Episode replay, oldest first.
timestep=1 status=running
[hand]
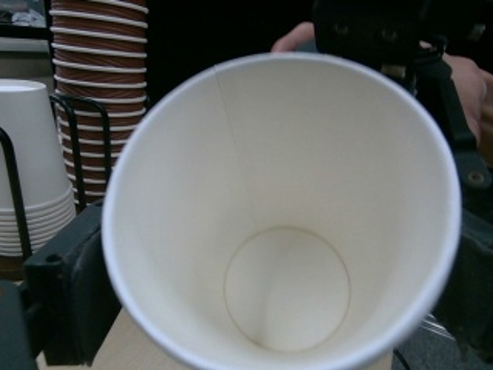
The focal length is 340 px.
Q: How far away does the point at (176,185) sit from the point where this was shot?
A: 8.9 cm
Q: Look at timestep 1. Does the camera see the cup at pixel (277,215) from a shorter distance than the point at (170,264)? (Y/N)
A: N
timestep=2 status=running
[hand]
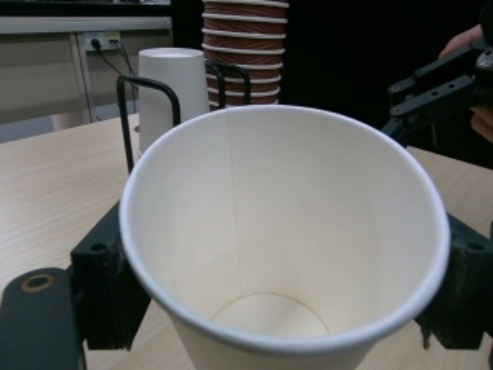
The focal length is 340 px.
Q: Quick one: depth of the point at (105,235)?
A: 7.4 cm
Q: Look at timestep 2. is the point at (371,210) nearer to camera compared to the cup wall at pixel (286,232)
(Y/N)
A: Y
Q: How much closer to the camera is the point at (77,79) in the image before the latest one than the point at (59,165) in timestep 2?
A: 9.8 cm
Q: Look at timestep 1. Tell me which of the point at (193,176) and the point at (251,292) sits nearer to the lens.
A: The point at (193,176)
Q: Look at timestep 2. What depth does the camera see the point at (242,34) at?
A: 32.1 cm
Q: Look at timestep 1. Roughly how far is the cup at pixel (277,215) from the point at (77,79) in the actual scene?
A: 27.6 cm
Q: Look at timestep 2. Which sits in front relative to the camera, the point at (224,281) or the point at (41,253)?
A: The point at (224,281)
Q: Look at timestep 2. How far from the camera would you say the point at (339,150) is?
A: 9.6 cm
